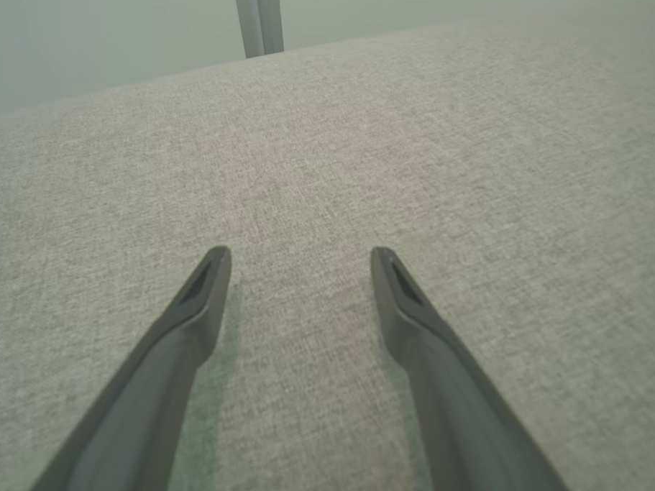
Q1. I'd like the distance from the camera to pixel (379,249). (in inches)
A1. Approximately 4.1 in

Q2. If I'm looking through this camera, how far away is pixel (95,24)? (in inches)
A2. Approximately 16.5 in

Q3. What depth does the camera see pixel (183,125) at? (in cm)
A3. Approximately 17.0 cm

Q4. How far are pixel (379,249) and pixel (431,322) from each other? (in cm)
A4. Approximately 2.9 cm

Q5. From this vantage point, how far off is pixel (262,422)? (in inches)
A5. Approximately 3.3 in

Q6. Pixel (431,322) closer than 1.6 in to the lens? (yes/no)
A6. No

